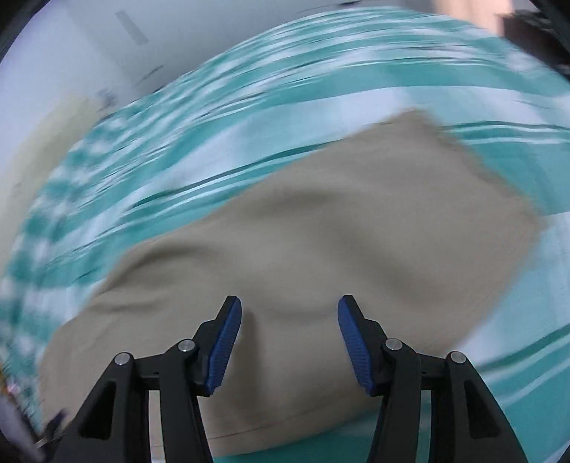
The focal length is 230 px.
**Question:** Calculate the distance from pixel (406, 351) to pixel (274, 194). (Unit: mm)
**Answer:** roughly 137 millimeters

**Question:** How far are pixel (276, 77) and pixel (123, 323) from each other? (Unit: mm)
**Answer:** roughly 384 millimeters

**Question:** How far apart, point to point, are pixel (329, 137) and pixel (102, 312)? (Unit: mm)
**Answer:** roughly 304 millimeters

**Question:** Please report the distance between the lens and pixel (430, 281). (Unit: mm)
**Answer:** roughly 99 millimeters

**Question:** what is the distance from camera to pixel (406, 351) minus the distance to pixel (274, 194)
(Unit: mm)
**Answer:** roughly -106 millimeters

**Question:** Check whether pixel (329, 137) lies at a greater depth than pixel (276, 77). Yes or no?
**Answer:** no

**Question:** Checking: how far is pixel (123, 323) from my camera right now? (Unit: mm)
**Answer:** roughly 171 millimeters

